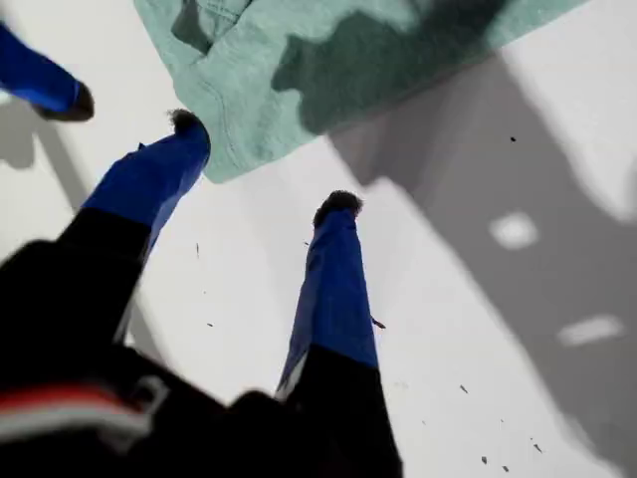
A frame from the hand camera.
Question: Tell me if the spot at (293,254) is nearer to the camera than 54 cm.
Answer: Yes

